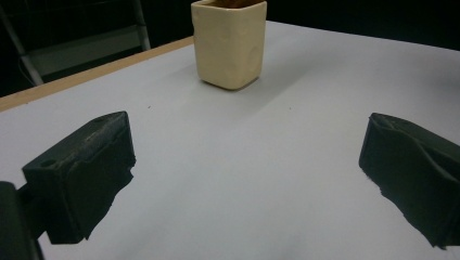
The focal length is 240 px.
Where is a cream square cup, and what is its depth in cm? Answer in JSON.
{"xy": [230, 43], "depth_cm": 29.5}
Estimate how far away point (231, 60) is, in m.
0.308
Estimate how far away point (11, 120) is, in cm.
28.5
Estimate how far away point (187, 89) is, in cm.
34.9
